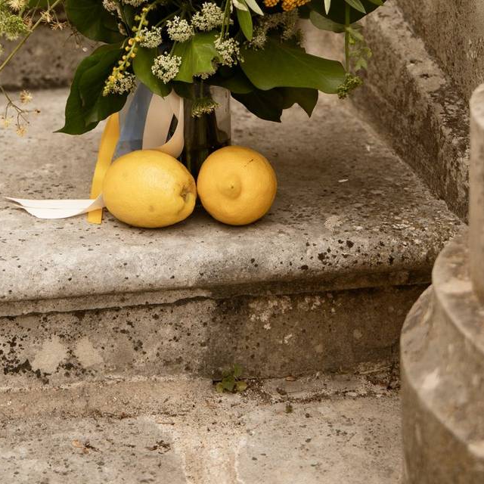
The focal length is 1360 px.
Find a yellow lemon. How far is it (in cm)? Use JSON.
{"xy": [149, 189], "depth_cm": 118.0}
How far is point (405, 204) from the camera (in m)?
1.255
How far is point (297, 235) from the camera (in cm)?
119.5
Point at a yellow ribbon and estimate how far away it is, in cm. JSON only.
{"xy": [103, 162], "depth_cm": 129.3}
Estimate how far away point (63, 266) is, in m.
1.166
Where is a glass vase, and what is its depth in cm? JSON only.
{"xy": [205, 124], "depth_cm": 123.6}
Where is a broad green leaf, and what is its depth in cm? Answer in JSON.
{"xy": [290, 68], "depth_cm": 115.9}
